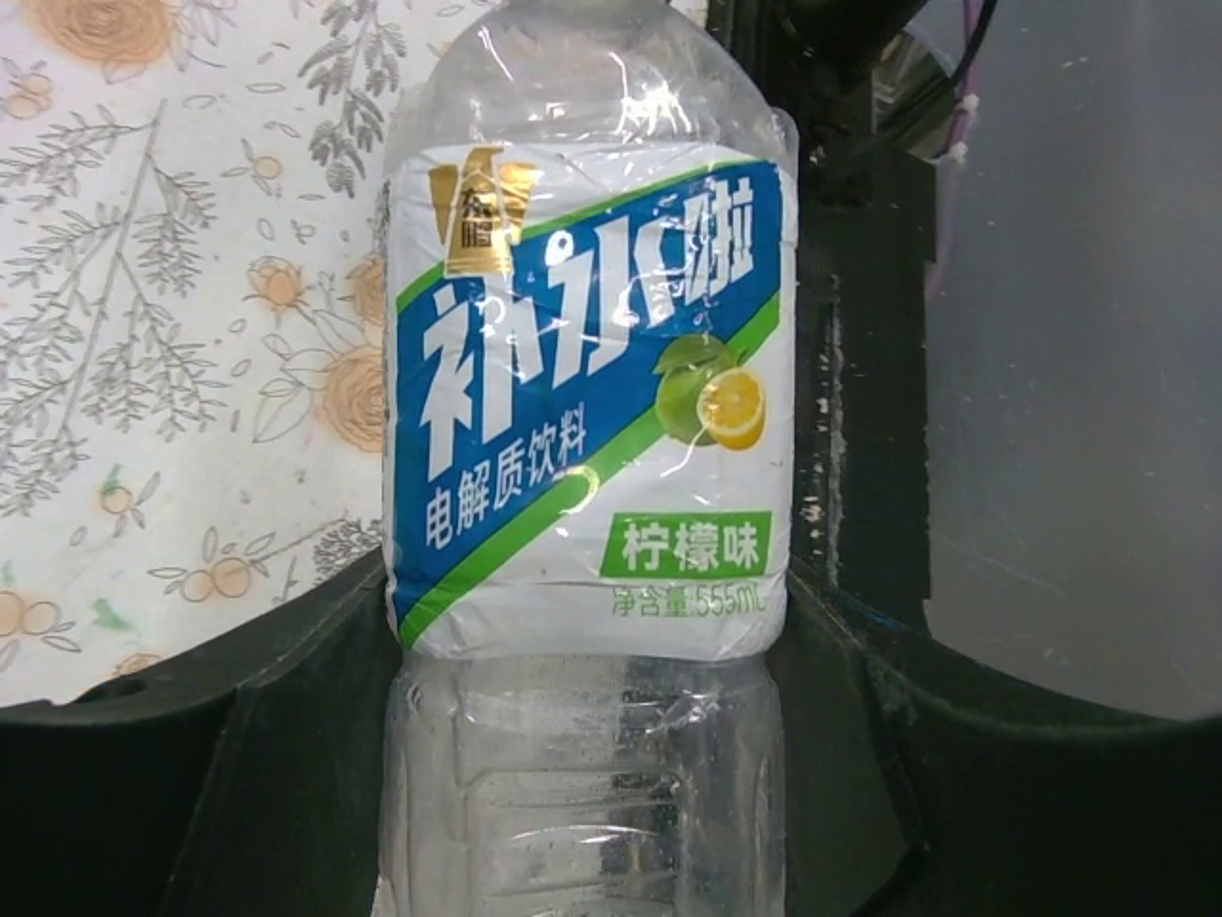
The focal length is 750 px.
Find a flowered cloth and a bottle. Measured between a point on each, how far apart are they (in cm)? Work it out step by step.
Flowered cloth: at (193, 142), depth ≈ 26.8 cm
Bottle: at (592, 224), depth ≈ 9.9 cm
Gap across the image ≈ 16.8 cm
Depth gap = 26.8 - 9.9 = 16.9 cm
Total distance = sqrt(gap across the image^2 + depth gap^2) = sqrt(16.8^2 + 16.9^2) = 23.8 cm
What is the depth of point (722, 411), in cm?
10.0
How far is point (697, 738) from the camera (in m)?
0.101
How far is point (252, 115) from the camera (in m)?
0.279
